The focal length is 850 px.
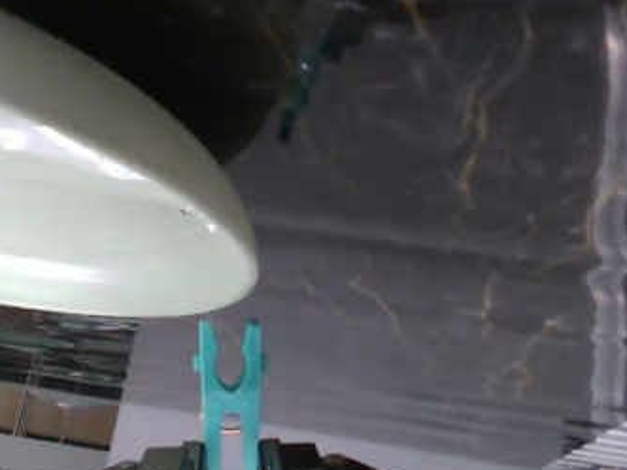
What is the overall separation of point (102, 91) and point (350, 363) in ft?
1.137

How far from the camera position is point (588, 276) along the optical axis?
27.3cm

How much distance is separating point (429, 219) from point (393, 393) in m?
0.318

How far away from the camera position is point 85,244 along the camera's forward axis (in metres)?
0.280

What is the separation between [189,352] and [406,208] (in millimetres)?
315

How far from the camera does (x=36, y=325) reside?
0.522m

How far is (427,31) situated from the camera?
156mm

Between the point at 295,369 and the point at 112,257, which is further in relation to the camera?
the point at 295,369

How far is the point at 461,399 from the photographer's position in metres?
0.529

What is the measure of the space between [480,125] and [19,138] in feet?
0.392

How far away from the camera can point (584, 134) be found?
185mm

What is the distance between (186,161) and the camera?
0.539 ft

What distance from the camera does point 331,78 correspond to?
0.176 metres

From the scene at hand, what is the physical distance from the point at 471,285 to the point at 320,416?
44.9 centimetres

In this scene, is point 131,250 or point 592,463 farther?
point 592,463

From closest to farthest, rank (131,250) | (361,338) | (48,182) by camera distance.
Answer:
1. (48,182)
2. (131,250)
3. (361,338)

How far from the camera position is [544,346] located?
37.1cm

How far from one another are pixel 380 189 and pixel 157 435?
32.22 inches

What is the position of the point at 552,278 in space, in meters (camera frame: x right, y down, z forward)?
(0.076, 0.014, 0.280)

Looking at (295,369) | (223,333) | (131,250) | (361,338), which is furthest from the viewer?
(295,369)

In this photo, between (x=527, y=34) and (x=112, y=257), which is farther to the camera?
(x=112, y=257)

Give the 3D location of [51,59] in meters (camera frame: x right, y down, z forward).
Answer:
(-0.045, -0.030, 0.144)

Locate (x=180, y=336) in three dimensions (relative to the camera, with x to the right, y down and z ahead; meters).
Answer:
(-0.076, 0.058, 0.483)
